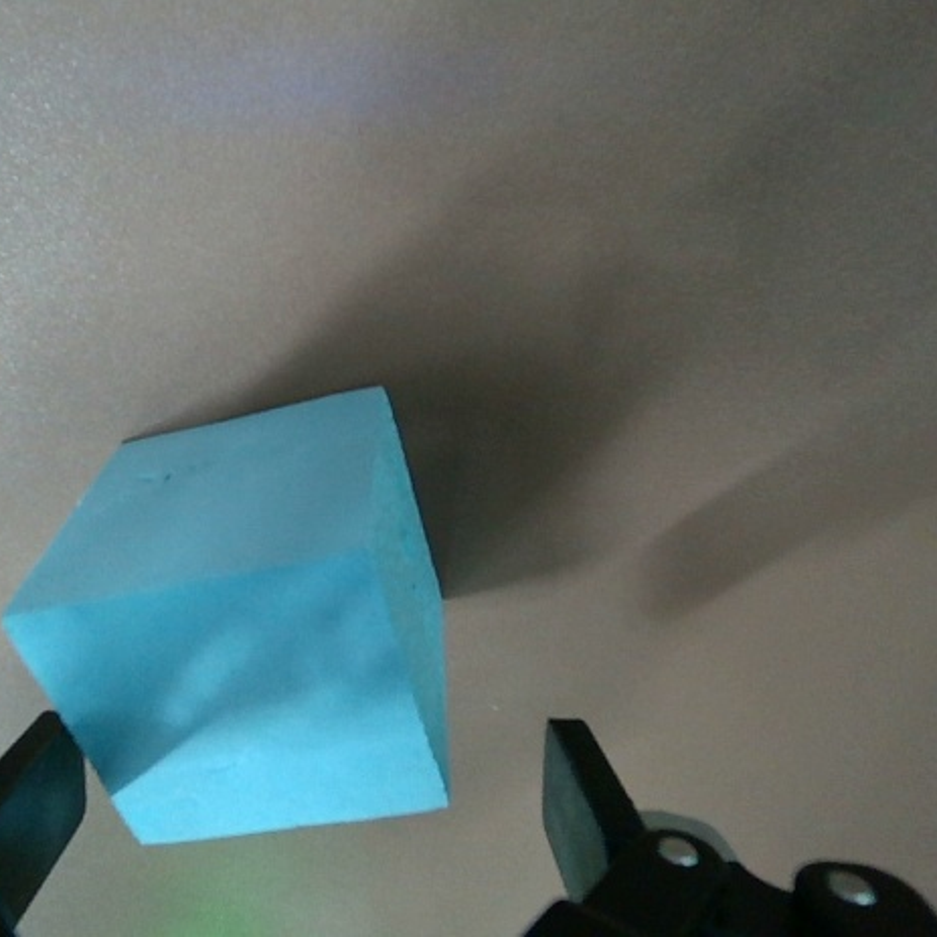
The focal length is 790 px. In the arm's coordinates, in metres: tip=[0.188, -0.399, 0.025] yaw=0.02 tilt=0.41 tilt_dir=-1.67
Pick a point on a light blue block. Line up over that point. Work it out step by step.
Light blue block: pixel (241, 624)
Spot straight below the gripper: (330, 638)
Offset right in the image ≈ -0.006 m
Offset up in the image ≈ 0.054 m
Image right, in the arm's axes = (cos(yaw), sin(yaw)) = (cos(0.02), sin(0.02)) = (1.000, 0.020)
Image up, in the arm's axes = (-sin(yaw), cos(yaw)) = (-0.020, 1.000)
Move = offset right · image right + offset up · image up = -0.006 · (1.000, 0.020) + 0.054 · (-0.020, 1.000) = (-0.007, 0.054) m
Goal = tip + move = (0.188, -0.399) + (-0.007, 0.054) = (0.181, -0.345) m
Length of the move = √((-0.007)² + 0.054²) = 0.054 m
Lined up before the move (within 0.02 m)? 0.054 ≥ 0.02, so no
